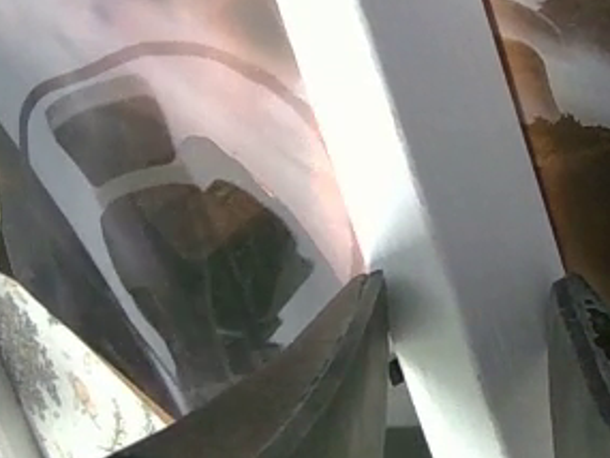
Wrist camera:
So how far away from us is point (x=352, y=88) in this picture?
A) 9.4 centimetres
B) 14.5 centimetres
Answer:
B) 14.5 centimetres
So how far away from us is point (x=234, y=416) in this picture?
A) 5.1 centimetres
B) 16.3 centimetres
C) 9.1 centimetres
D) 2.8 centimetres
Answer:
C) 9.1 centimetres
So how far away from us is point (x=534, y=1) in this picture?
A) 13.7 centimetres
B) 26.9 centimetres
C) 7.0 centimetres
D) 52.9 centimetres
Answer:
A) 13.7 centimetres
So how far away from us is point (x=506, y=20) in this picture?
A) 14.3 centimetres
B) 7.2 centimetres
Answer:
A) 14.3 centimetres
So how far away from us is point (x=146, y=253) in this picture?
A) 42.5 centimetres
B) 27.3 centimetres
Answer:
B) 27.3 centimetres
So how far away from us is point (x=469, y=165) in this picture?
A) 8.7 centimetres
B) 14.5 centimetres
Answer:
B) 14.5 centimetres
